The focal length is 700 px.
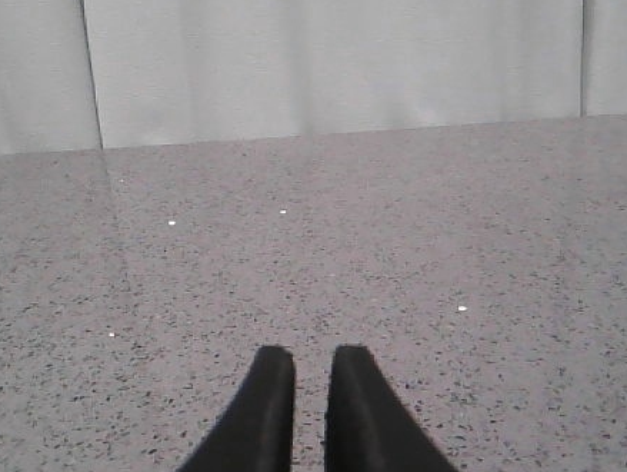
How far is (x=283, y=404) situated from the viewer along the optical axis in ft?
0.305

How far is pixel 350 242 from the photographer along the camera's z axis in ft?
1.347

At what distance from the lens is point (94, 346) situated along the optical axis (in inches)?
12.69

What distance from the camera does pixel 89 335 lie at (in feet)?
1.089

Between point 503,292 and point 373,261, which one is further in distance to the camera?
point 373,261

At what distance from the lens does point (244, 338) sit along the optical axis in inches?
12.61

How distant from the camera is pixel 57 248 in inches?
16.73

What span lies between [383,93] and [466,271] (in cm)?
30.3

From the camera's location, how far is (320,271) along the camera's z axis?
0.378 m

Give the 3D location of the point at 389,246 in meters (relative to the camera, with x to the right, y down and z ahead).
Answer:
(0.043, 0.006, 0.402)

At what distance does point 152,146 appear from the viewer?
620mm

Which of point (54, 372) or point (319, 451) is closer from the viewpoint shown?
point (319, 451)

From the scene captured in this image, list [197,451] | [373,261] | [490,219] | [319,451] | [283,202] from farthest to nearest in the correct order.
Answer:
1. [283,202]
2. [490,219]
3. [373,261]
4. [319,451]
5. [197,451]

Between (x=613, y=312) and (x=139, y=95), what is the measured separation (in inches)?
16.82

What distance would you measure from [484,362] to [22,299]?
234 millimetres

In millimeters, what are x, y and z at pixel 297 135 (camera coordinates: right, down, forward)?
(-14, -91, 632)

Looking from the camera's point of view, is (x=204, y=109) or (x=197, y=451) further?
(x=204, y=109)

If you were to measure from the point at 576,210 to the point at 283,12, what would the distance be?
302mm

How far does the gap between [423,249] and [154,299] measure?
14.8cm

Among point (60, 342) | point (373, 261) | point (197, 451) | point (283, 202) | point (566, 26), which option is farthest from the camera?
point (566, 26)

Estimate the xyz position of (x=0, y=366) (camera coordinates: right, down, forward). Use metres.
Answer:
(-0.136, 0.056, 0.312)

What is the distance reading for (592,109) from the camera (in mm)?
643

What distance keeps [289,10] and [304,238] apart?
26.3cm
